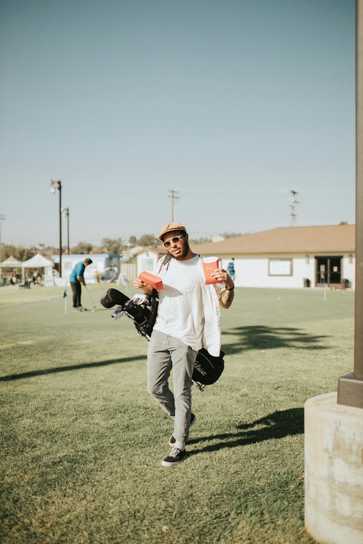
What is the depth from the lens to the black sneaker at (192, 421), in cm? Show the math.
Edges: (195, 415), (169, 445)
Physical size across the view ≈ 36.5 cm
Size in pixels = √((195 - 169)² + (445 - 415)²) = 40 px
Focal length ≈ 430 px
Depth = focal length · physical size / size in pixels = 430 · 36.5 / 40 = 392.4 cm
